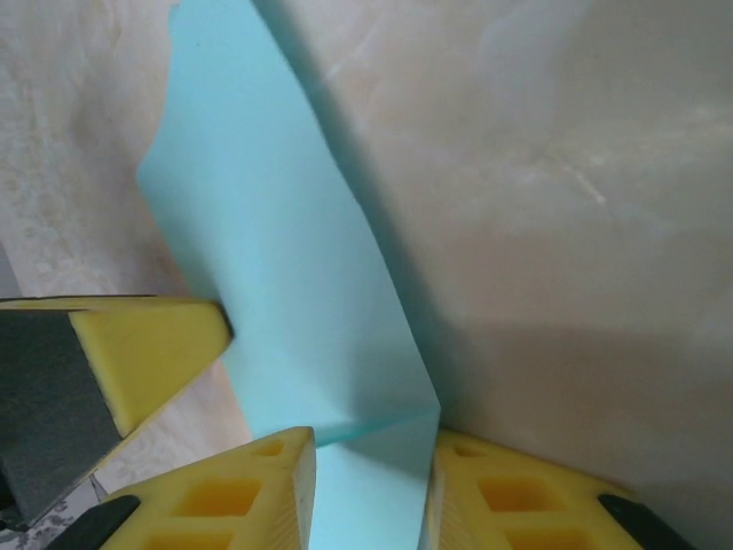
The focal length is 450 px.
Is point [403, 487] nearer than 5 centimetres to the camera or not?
No

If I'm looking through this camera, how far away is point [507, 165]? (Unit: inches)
About 2.5 inches

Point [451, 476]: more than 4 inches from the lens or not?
No

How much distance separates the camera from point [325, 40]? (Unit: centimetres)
About 7.9 centimetres

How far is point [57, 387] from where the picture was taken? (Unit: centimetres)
About 11.4 centimetres

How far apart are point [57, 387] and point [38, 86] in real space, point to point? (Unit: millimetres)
About 171 millimetres

